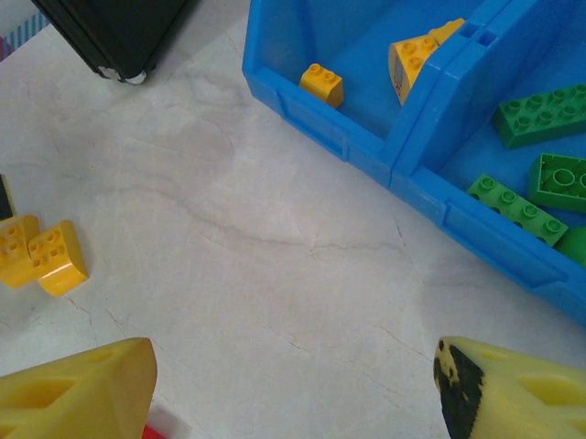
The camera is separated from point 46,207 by 0.346 metres.
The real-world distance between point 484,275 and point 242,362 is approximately 0.182 metres.
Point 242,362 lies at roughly 0.257 metres from the camera.
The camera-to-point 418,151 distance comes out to 0.217 metres.
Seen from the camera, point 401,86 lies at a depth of 0.303 metres.
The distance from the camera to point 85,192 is 0.345 metres.
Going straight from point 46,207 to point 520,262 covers 0.397 metres.
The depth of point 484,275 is 0.251 metres.
